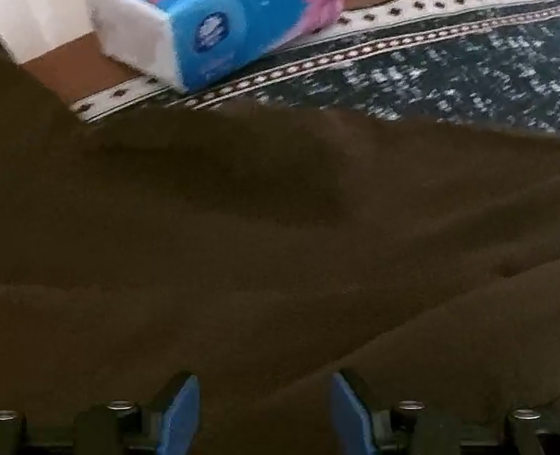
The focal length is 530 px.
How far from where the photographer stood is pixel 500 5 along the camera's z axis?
37.7 centimetres

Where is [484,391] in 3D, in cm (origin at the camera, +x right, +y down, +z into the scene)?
(8.1, 6.4, 19.0)

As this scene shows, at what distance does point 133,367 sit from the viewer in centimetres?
20.0

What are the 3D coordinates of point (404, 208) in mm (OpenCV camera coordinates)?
(60, -9, 248)

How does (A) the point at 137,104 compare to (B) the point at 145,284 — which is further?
(A) the point at 137,104

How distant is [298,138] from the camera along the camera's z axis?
24.8 centimetres

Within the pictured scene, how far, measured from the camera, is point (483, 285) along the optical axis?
22.0 centimetres

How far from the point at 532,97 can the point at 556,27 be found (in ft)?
0.37

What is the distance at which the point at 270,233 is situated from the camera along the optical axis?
23.7cm

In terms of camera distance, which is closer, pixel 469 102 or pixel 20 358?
pixel 20 358

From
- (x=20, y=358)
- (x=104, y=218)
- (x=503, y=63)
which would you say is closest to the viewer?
(x=20, y=358)

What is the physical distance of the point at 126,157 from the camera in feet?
0.81

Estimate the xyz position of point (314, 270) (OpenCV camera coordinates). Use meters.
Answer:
(0.015, 0.019, 0.228)

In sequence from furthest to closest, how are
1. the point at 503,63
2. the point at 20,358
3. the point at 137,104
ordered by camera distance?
1. the point at 503,63
2. the point at 137,104
3. the point at 20,358

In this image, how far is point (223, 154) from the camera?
0.24 m

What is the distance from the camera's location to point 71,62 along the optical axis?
0.32 metres

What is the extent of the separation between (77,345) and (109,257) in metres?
0.04

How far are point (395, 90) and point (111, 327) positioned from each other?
21.5cm

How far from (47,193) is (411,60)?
0.24 metres

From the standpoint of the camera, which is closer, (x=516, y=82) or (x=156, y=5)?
(x=156, y=5)

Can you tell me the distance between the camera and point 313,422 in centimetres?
19.1

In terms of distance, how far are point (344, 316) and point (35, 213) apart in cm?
15.2

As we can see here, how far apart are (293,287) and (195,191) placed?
6.4 cm
